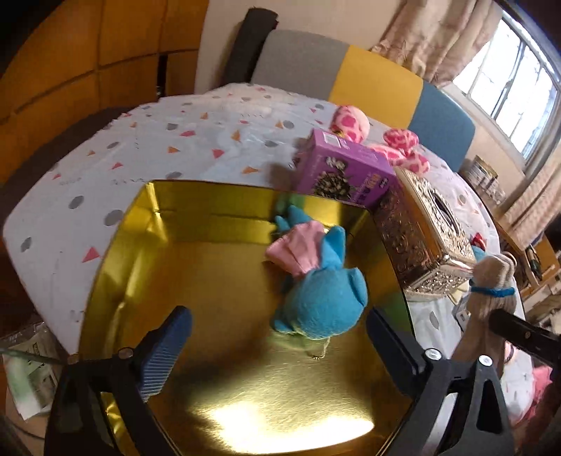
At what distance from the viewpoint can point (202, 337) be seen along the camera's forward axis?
0.570 feet

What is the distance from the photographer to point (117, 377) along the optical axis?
0.049m

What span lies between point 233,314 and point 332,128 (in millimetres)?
323

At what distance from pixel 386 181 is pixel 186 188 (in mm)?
249

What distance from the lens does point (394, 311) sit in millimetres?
189

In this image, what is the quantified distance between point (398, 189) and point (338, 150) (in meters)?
0.097

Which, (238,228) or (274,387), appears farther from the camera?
(238,228)

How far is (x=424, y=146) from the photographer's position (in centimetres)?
76.3

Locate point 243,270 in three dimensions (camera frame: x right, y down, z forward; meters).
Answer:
(-0.037, 0.027, 0.226)

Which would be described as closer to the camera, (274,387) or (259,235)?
(274,387)

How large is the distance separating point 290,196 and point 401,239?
0.145m

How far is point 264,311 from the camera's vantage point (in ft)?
0.666

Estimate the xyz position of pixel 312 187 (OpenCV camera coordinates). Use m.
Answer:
(0.044, -0.075, 0.272)

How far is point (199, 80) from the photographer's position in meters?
1.041

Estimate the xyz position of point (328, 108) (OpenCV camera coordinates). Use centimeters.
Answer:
(16.9, -46.3, 61.4)

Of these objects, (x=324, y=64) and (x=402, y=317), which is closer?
(x=402, y=317)

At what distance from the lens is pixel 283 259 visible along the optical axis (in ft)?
0.681

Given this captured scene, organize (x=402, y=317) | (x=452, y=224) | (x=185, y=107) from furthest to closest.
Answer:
(x=185, y=107) > (x=452, y=224) > (x=402, y=317)

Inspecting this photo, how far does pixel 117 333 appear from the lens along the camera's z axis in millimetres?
148

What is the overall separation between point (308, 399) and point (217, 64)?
1.536m

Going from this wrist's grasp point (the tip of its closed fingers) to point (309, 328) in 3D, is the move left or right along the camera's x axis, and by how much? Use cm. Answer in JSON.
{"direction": "right", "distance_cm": 2.5}

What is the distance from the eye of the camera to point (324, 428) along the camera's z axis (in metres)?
0.141

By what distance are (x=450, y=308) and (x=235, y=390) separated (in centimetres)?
34.8

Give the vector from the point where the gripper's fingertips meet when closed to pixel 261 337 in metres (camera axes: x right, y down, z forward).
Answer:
(-0.015, 0.051, 0.056)

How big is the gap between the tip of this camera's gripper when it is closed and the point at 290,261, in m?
0.073

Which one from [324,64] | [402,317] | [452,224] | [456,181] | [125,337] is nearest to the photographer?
[125,337]

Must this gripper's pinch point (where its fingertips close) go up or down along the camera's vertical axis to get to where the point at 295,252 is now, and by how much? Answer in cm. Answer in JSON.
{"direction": "up", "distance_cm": 2.8}
